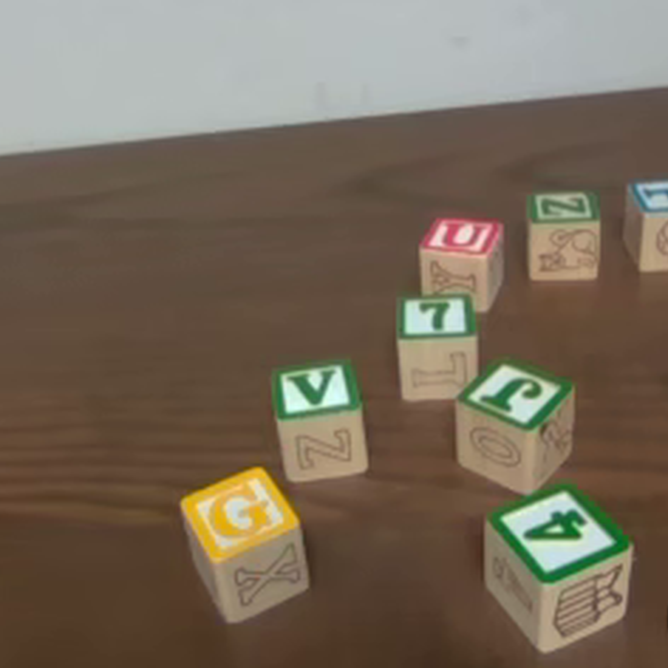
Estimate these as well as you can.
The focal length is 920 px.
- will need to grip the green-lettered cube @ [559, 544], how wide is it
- 4.2 cm
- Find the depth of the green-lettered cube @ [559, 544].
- 25.9 cm
